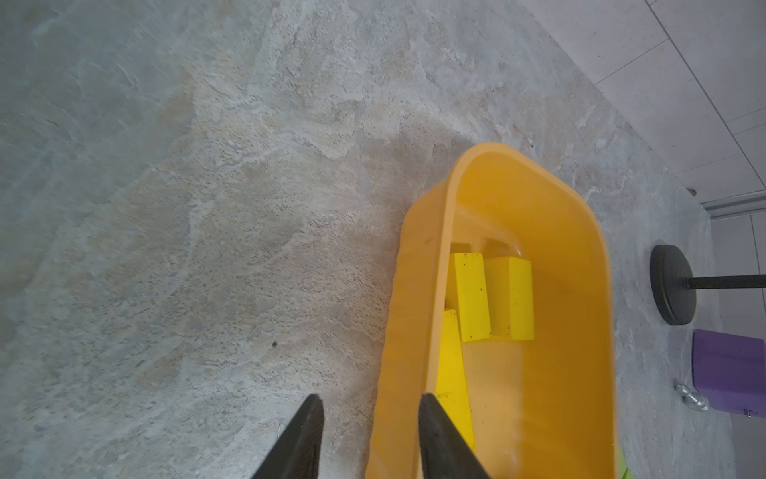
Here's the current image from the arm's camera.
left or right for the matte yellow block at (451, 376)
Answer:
Right.
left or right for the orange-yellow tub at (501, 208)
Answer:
Right.
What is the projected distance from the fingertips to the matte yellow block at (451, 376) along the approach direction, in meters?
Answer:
0.062 m.
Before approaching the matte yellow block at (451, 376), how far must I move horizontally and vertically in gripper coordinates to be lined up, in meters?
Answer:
Right 0.053 m, then down 0.064 m.
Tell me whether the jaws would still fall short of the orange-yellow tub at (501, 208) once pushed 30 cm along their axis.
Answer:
No.
